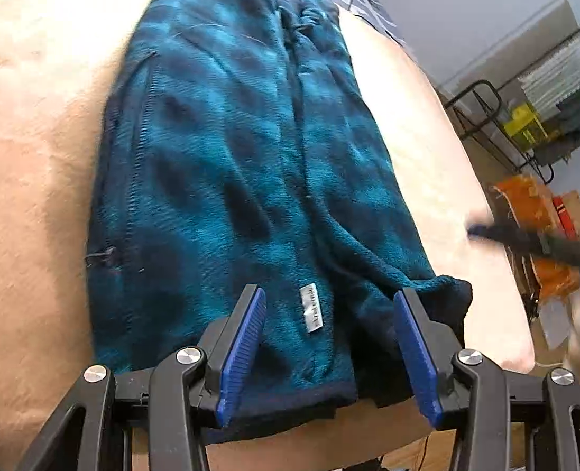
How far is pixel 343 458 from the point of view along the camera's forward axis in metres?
0.204

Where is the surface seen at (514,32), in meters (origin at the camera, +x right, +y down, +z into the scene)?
(1.771, -1.632, 1.820)

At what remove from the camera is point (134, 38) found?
8.53 inches

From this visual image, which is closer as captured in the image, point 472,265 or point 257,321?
point 257,321

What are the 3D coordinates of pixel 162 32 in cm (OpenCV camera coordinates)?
(-11.2, -16.6, 22.4)

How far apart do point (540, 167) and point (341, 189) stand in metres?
3.876

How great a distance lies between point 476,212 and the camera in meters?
0.553

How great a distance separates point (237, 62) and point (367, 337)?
0.249 m

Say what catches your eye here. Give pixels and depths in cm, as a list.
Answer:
- drying rack (574, 88): 174.0 cm
- white label (311, 308): 20.0 cm

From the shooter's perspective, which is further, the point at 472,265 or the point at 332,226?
the point at 472,265

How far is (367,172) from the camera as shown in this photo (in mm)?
291

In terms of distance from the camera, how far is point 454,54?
6.903 feet

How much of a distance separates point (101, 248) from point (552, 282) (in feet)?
6.693

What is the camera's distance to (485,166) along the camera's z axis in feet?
7.196

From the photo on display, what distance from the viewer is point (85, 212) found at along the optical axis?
0.174 metres

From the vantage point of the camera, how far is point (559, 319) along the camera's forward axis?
6.088ft

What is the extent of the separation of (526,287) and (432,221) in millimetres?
1560

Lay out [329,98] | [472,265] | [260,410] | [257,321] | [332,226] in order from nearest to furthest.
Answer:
[257,321], [260,410], [332,226], [329,98], [472,265]
